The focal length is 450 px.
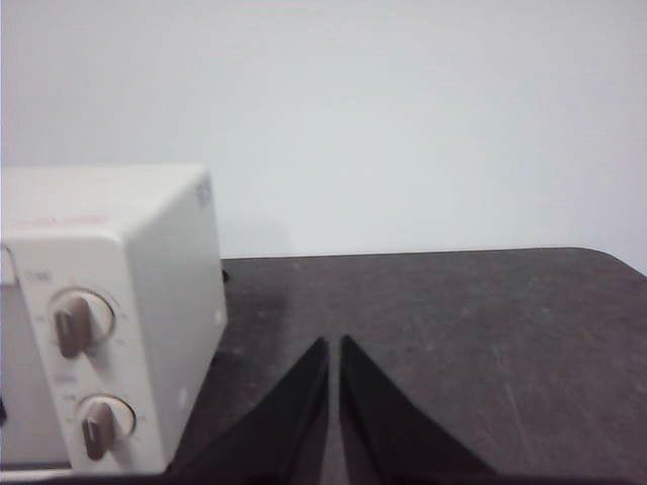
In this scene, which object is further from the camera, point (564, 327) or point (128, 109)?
point (128, 109)

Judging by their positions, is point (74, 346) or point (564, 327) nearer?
point (74, 346)

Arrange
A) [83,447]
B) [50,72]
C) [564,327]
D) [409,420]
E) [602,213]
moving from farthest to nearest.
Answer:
[602,213]
[50,72]
[564,327]
[83,447]
[409,420]

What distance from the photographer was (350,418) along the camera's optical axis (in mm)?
98

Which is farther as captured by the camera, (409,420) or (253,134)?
(253,134)

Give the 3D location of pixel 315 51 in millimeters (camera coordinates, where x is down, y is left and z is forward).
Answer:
(-265, 22, 636)

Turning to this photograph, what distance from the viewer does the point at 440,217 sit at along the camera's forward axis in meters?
0.729

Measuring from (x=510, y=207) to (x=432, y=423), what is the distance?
0.705m

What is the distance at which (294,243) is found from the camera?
0.736 metres

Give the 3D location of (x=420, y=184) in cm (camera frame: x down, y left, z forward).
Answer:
(-8.8, -13.8, 70.8)

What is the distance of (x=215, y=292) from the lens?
432mm

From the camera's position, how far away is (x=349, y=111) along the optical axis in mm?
666

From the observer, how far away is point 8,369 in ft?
0.925

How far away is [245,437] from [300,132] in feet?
2.069

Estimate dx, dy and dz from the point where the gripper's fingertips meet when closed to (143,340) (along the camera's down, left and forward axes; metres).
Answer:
(0.030, 0.113, 0.150)

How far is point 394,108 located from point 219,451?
64.6 cm

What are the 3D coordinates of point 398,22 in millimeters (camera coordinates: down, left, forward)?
(-300, -92, 627)

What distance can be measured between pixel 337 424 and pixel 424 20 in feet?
1.743

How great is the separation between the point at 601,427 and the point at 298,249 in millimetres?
476

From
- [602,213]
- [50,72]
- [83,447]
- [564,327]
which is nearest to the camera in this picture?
[83,447]

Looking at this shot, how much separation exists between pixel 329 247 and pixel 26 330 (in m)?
0.503

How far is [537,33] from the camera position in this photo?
2.088 feet

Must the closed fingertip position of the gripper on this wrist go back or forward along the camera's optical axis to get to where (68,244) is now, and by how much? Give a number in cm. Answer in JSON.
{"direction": "forward", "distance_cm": 12.9}

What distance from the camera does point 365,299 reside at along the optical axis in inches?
23.80

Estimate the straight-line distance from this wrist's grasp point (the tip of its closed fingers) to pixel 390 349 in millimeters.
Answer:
388

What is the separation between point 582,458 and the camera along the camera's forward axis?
35.2cm

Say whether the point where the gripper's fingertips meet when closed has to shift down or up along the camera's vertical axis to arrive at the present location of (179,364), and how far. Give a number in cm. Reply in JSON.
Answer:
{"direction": "down", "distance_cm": 6.0}
